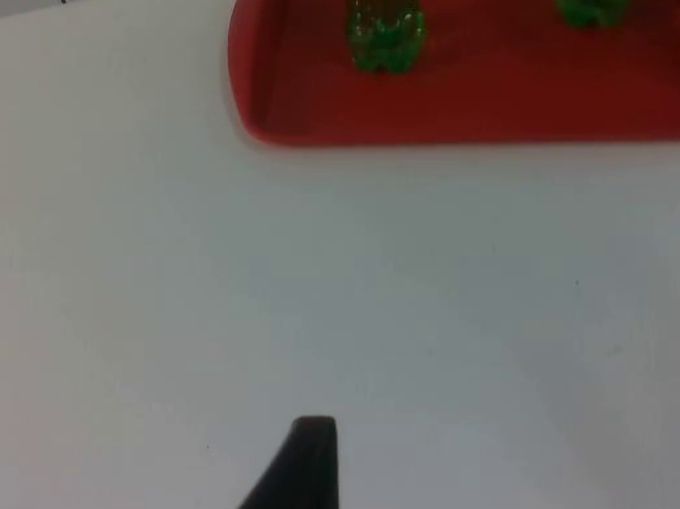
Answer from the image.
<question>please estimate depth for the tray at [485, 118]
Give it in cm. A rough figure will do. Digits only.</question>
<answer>57</answer>
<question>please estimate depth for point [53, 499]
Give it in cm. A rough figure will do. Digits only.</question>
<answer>43</answer>
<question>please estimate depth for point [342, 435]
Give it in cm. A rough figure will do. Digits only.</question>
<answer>43</answer>
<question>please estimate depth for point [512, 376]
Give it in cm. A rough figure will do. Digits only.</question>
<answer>44</answer>
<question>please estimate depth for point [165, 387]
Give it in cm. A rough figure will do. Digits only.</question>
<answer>46</answer>
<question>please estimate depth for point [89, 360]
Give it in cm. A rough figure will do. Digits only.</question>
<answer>48</answer>
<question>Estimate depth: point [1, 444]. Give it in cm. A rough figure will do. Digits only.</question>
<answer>45</answer>
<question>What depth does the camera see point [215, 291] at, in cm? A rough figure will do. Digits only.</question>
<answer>50</answer>
